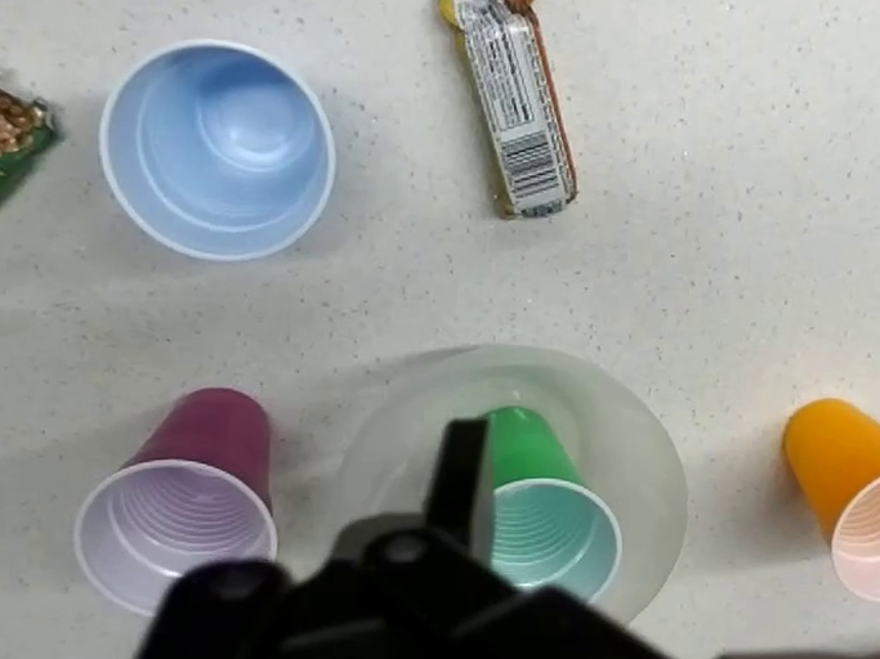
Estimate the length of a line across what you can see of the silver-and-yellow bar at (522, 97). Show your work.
Physical span ≈ 4.0 cm
Edges: (480, 108), (555, 90)
Apparent span = √((555 − 480)² + (108 − 90)²) = 77 px
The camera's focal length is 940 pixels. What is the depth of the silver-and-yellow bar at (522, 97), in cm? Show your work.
Distance from the camera = focal length × physical span / apparent span = 940 × 4.0 / 77 = 48.8 cm
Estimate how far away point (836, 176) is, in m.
0.56
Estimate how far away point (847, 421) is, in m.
0.59
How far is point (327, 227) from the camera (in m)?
0.53
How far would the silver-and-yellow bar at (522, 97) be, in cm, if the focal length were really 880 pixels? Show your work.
Distance from the camera = focal length × physical span / apparent span = 880 × 4.0 / 77 = 45.7 cm
